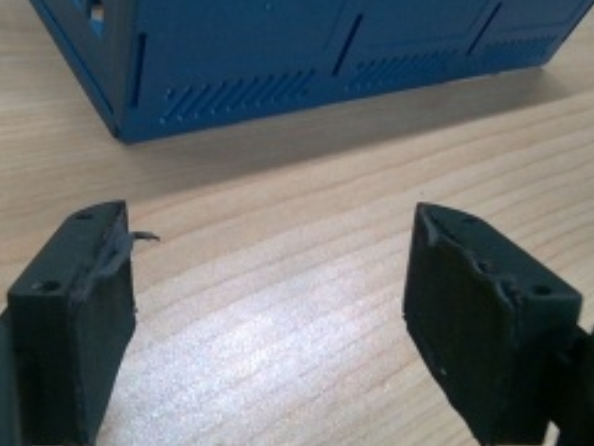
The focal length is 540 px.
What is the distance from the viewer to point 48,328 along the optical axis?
0.230 ft

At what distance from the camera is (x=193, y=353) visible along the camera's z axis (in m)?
0.13

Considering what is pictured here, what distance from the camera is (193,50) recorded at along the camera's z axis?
16.1 cm

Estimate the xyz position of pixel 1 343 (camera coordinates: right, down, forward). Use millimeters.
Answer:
(-39, 16, 66)

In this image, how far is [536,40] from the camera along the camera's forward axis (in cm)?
29.1

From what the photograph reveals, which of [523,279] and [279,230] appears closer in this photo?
[523,279]

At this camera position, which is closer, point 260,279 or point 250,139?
point 260,279

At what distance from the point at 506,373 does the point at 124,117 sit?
132mm

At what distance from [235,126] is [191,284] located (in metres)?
0.07

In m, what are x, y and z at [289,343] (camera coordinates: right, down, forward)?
(-0.002, 0.033, 0.146)

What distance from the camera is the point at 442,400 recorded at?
152mm

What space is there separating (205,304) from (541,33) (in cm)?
23.5

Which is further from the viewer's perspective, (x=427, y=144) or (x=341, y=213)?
(x=427, y=144)

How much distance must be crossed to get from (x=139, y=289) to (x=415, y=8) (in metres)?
0.15

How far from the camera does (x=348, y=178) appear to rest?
200mm

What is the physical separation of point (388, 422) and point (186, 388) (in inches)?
2.13

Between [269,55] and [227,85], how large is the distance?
0.056 feet

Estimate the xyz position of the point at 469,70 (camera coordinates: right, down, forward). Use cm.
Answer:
(8.3, -7.4, 27.4)

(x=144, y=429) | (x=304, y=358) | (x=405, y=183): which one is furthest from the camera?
(x=405, y=183)

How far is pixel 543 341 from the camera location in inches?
3.05

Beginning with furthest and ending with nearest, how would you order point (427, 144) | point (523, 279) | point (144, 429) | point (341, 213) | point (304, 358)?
point (427, 144), point (341, 213), point (304, 358), point (144, 429), point (523, 279)

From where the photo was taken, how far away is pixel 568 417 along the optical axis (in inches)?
2.98

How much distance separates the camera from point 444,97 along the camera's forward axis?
0.26m
